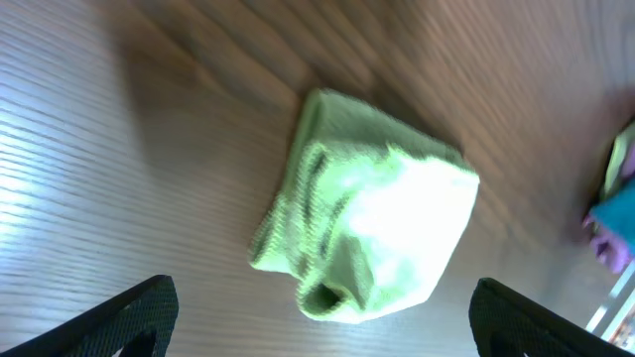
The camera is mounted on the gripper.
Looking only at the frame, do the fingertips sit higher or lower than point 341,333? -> Higher.
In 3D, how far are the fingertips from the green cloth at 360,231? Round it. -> Roughly 3 inches.
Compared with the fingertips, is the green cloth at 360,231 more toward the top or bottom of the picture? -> Top.
